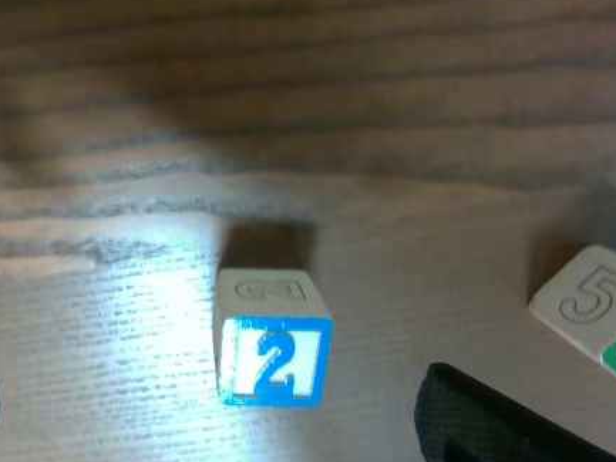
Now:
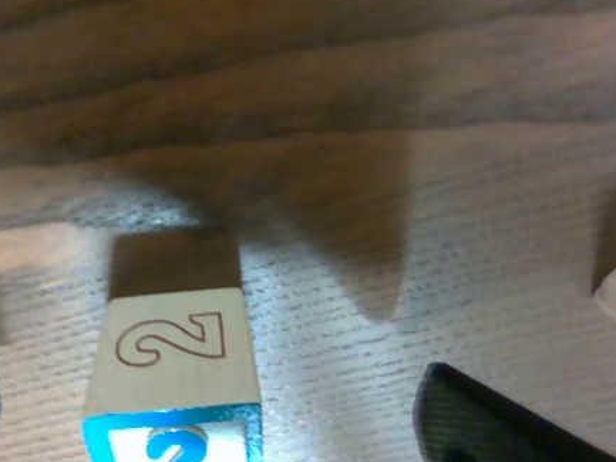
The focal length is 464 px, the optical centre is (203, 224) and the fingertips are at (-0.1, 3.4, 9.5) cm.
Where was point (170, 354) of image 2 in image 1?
[270, 296]
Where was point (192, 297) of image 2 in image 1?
[278, 273]
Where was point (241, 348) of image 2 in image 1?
[314, 297]
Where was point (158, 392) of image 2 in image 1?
[269, 310]
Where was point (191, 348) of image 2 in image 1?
[283, 295]
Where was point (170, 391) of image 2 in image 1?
[276, 310]
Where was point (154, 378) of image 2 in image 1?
[263, 304]
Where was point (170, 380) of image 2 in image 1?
[274, 306]
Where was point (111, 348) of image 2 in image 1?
[231, 290]
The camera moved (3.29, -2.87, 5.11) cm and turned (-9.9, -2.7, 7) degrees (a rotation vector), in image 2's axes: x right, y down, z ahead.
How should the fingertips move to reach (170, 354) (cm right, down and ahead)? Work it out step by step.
Match in image 1: (270, 296)
Lens distortion: small
Corrected for the turn = (270, 296) rotated by (9.9, 2.7, -7) degrees = (295, 206)
Shift in y = 206 - 354 = -148 px
Pixels from centre = 206 - 224 = -18 px
Depth = (focal length · move down - pixels from centre · move ahead) / shift = (464 · (-2.87) - (-18) · 5.11) / (-148) = (-1331.68 - (-91.98)) / (-148) = -1239.7 / (-148) = 8.4 cm
Right of the camera = (x - centre x) · depth / focal length = (170 - 203) · 8.4 / 464 = -0.6 cm
Down from the camera = (y - centre y) · depth / focal length = (354 - 224) · 8.4 / 464 = 2.4 cm
Offset = (right, down, depth) - fingertips = (-0.6, 2.4, 8.4) - (-0.1, 3.4, 9.5) = (-0.5, -1.0, -1.1) cm
Would the fingertips close on that exact spot? maybe
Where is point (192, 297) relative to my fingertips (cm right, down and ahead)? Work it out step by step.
Match in image 1: (278, 273)
Lens distortion: small
Corrected for the turn = (278, 273) rotated by (9.9, 2.7, -7) degrees = (301, 182)
Shift in y = 182 - 297 = -115 px
Pixels from centre = 182 - 224 = -42 px
Depth = (focal length · move down - pixels from centre · move ahead) / shift = (464 · (-2.87) - (-42) · 5.11) / (-115) = (-1331.68 - (-214.62)) / (-115) = -1117.06 / (-115) = 9.7 cm
Right of the camera = (x - centre x) · depth / focal length = (192 - 203) · 9.7 / 464 = -0.2 cm
Down from the camera = (y - centre y) · depth / focal length = (297 - 224) · 9.7 / 464 = 1.5 cm
Offset = (right, down, depth) - fingertips = (-0.2, 1.5, 9.7) - (-0.1, 3.4, 9.5) = (-0.1, -1.9, 0.2) cm
Would the fingertips close on that exact spot? maybe
